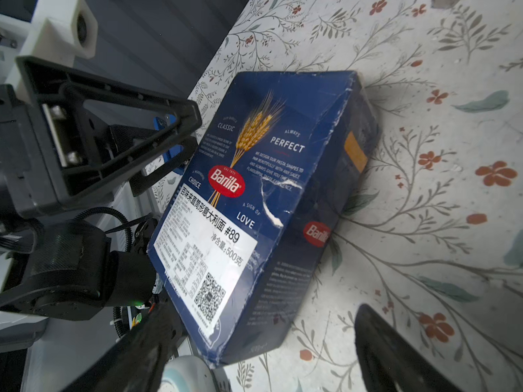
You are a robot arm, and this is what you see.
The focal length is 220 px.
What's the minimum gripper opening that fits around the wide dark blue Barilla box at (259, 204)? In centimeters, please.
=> 14.7 cm
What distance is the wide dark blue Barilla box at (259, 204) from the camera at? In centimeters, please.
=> 14.9 cm
